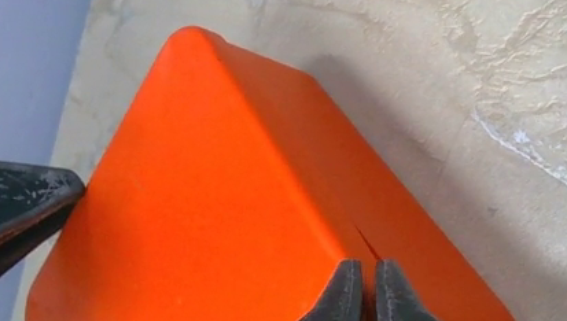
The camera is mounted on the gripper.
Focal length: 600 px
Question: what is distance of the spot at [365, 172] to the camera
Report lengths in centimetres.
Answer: Approximately 22.0 centimetres

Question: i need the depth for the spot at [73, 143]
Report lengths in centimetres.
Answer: Approximately 47.4 centimetres

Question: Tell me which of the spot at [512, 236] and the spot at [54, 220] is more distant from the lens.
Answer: The spot at [54, 220]

